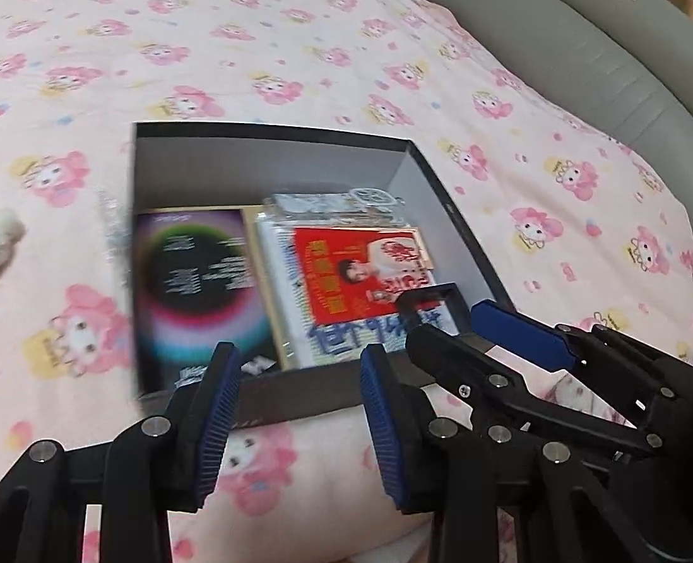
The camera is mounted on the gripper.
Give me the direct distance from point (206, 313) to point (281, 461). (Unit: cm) Around 13.0 centimeters
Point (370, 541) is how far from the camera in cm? Around 26.7 centimeters
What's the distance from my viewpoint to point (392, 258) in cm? Around 38.6 centimeters
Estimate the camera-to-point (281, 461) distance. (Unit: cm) Around 27.7 centimeters
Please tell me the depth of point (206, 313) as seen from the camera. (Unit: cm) Around 28.2 centimeters
